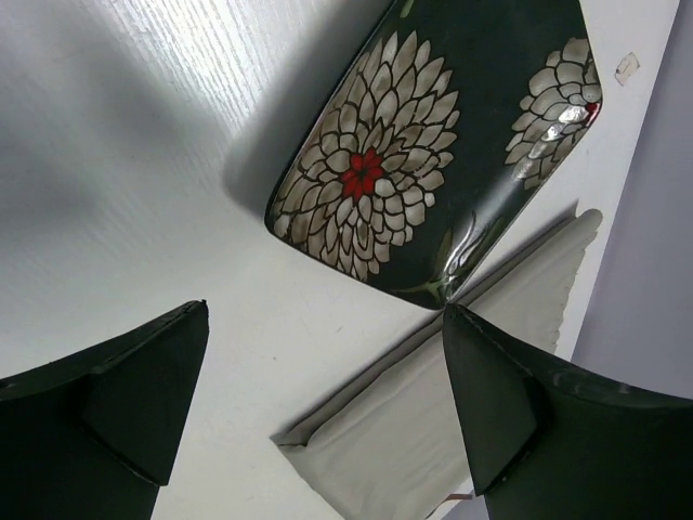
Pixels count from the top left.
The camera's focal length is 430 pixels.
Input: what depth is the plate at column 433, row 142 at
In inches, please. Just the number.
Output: 9.7
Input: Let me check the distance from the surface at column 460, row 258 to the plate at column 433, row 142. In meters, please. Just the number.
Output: 0.097
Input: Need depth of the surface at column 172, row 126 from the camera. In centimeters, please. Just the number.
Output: 17.3
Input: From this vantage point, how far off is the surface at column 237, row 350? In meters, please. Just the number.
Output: 0.265
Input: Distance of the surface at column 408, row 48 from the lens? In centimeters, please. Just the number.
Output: 20.0
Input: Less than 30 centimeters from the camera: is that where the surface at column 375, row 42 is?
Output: Yes
